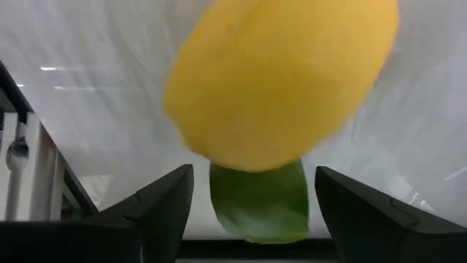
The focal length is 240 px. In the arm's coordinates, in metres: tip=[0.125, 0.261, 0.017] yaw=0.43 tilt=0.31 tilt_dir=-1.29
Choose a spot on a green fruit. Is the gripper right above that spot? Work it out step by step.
Green fruit: pixel (258, 199)
Where the gripper would land: (257, 173)
Gap right in the picture ≈ 0.000 m
Gap up in the picture ≈ 0.004 m
Picture right, in the arm's axes = (cos(yaw), sin(yaw)) = (cos(0.43), sin(0.43)) = (0.909, 0.417)
Picture up, in the arm's axes = (-sin(yaw), cos(yaw)) = (-0.417, 0.909)
Move = gap right × picture right + gap up × picture up = 0.000 × (0.909, 0.417) + 0.004 × (-0.417, 0.909) = (-0.002, 0.004) m
New position = tip + move = (0.125, 0.261) + (-0.002, 0.004) = (0.123, 0.265) m
Length of the move = √((-0.002)² + 0.004²) = 0.004 m
Lined up (within 0.02 m)? 0.004 < 0.02, so yes
